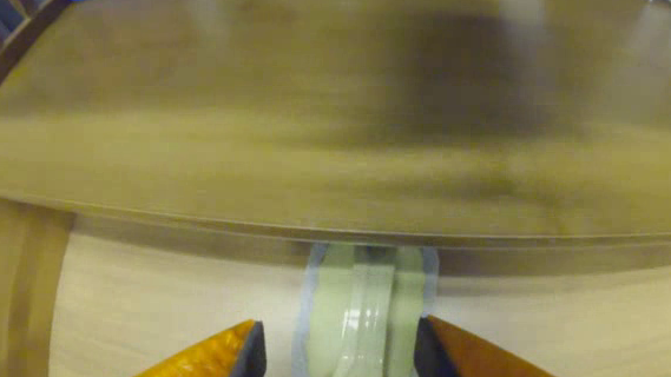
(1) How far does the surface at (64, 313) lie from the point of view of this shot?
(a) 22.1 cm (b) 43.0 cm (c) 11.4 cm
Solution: a
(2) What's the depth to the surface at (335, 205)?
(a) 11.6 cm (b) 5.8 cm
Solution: a
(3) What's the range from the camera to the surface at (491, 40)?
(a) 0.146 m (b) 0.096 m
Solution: a
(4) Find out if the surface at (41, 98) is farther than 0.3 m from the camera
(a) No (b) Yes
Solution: a
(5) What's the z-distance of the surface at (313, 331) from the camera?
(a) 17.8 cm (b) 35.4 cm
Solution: a
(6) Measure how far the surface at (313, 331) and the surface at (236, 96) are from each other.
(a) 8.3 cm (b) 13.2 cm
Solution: b
